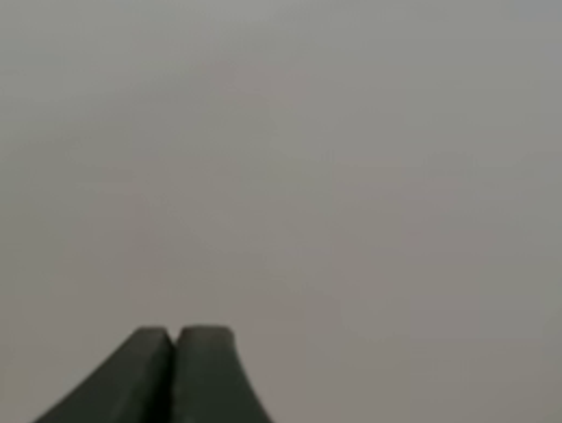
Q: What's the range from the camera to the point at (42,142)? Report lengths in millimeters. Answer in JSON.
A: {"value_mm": 462}
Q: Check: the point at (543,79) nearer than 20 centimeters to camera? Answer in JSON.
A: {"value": false}
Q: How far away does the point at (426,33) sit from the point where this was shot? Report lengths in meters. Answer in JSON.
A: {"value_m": 0.447}
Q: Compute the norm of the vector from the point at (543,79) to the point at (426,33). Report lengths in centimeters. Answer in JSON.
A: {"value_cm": 7.1}
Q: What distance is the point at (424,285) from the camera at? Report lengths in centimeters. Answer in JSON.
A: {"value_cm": 49.8}
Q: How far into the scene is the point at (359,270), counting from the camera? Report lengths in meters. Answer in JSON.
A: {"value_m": 0.494}
